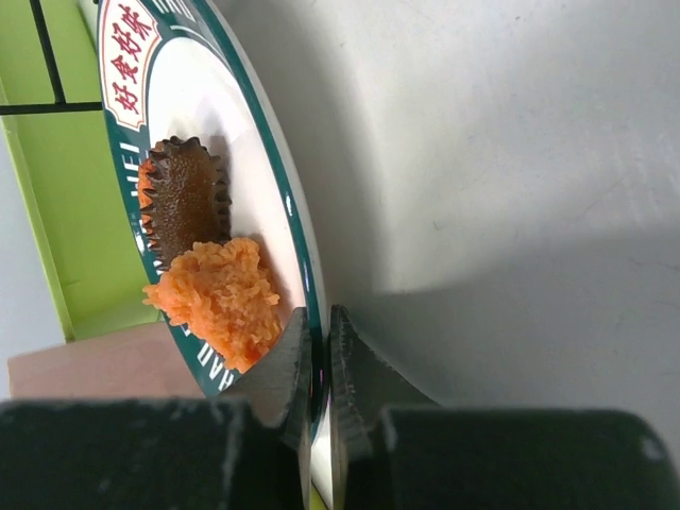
quick check: pixel (335, 217) or pixel (482, 83) closer to cam? Reply in plain English.
Pixel (482, 83) is closer to the camera.
Any idea how far pixel (652, 361) is from pixel (381, 160)? Reply in plain English.
approx 7.2 cm
What's the camera's distance to pixel (431, 193)? Reply in plain English.
Close to 10.6 cm.
How far are pixel (431, 193) and pixel (335, 217) from each other? Reply in plain English.
Best guess: 4.1 cm.
